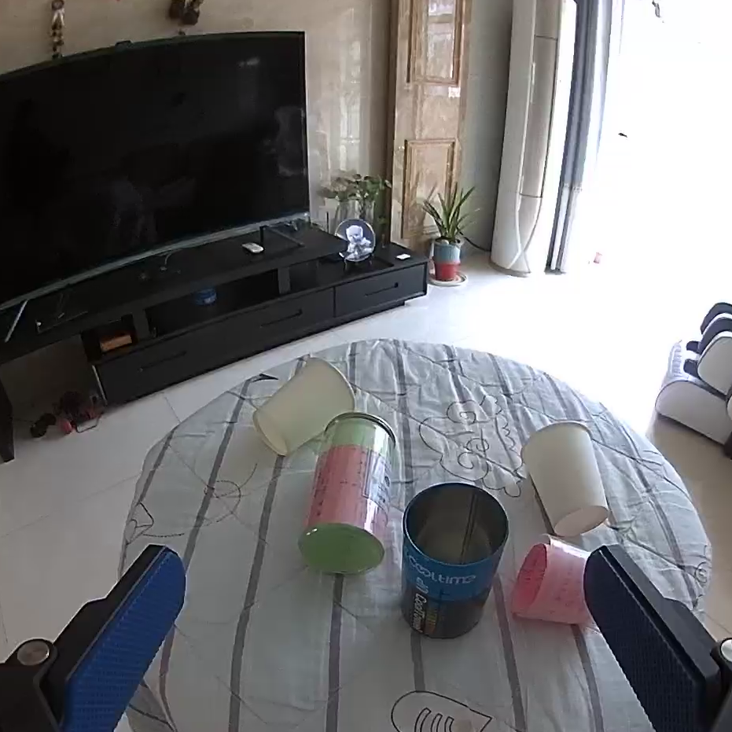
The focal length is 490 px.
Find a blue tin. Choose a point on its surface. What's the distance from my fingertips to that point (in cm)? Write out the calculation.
Where the fingertips would meet: at (379, 535), depth ≈ 13.1 cm
Blue tin: at (454, 524), depth ≈ 31.5 cm
Forward = object depth - fingertip depth = 31.5 - 13.1 = 18.4 cm
Right of the fingertips ≈ 5.0 cm
Down from the fingertips ≈ 4.2 cm
Total distance = sqrt(forward^2 + right^2 + down^2) = sqrt(18.4^2 + 5.0^2 + 4.2^2) = 19.5 cm
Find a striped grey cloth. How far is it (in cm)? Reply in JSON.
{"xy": [293, 691], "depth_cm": 29.3}
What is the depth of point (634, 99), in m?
2.36
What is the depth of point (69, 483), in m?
1.34
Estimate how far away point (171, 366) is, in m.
1.68
